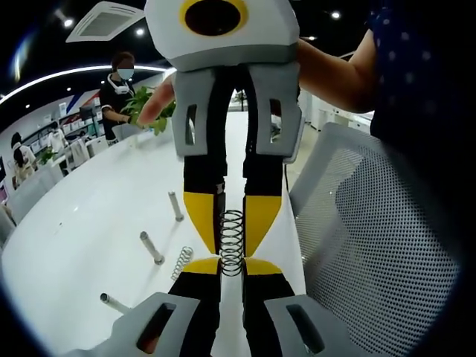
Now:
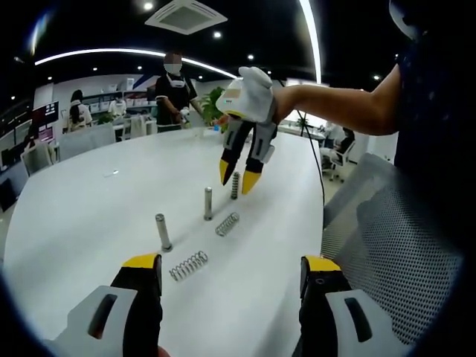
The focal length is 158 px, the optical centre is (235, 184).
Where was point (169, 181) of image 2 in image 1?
[110, 219]
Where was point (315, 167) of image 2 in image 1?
hidden
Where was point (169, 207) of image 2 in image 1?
[117, 255]
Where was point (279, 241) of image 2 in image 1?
hidden
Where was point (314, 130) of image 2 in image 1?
hidden
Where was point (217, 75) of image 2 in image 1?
[142, 74]
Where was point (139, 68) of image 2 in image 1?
[68, 89]
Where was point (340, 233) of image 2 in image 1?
[317, 225]
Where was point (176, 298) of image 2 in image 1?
out of view
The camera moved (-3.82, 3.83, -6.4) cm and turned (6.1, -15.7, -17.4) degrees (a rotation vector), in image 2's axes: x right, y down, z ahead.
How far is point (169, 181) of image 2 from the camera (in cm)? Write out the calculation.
In image 1: (110, 219)
Lens distortion: too large to triangulate
Depth ≈ 38.1 cm
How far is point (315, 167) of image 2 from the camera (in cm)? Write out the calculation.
In image 1: hidden, so can't triangulate
Depth ≈ 62.6 cm
